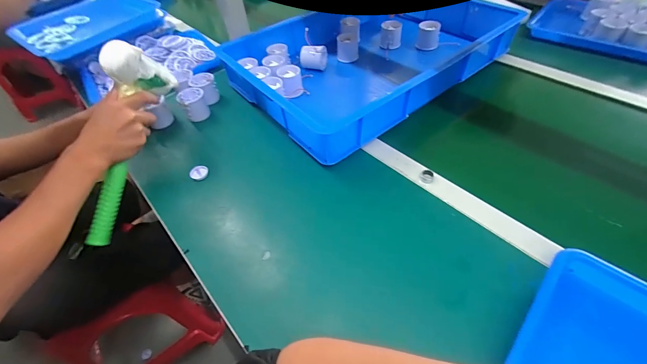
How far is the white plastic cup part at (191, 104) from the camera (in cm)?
63.7
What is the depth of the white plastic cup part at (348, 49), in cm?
74.5
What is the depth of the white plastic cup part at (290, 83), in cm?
65.3
